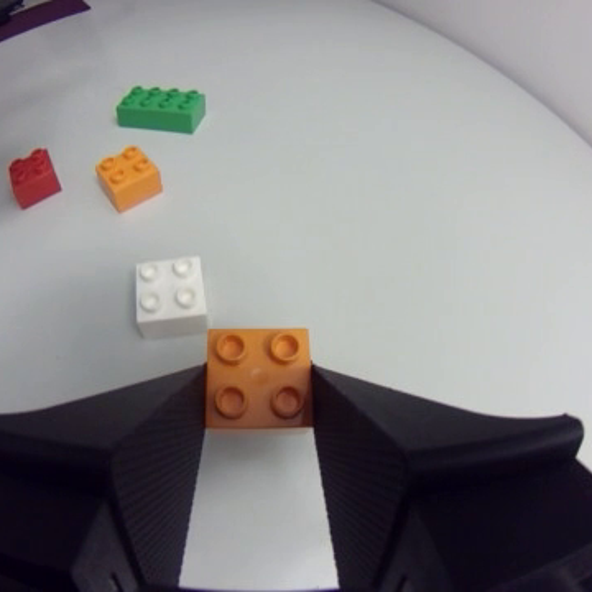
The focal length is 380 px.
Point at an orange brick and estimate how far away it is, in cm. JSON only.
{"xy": [259, 362], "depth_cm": 11.5}
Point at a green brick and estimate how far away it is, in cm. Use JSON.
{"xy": [153, 107], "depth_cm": 25.1}
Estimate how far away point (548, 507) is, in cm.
2.9
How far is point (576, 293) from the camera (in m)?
0.21
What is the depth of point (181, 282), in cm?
17.0
